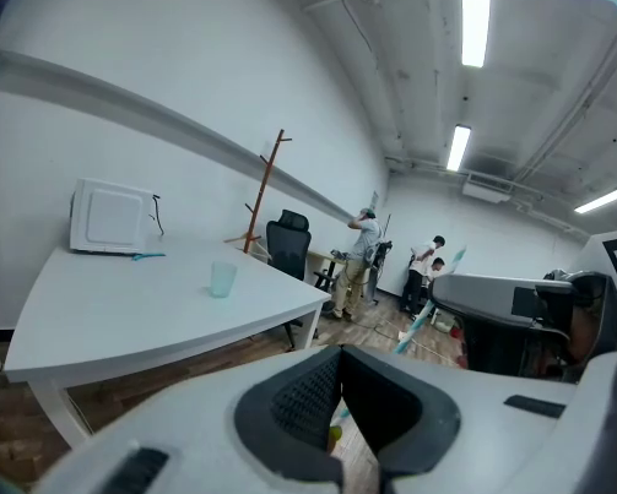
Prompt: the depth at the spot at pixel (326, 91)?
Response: about 174 centimeters

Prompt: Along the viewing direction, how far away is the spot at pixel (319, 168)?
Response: about 208 centimeters

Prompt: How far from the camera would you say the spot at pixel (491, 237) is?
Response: about 299 centimeters

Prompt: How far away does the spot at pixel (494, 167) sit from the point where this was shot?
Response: about 241 centimeters

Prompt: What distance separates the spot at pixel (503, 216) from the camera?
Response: about 284 centimeters

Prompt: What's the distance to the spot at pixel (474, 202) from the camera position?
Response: about 323 centimeters

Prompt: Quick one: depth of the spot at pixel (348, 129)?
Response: about 231 centimeters

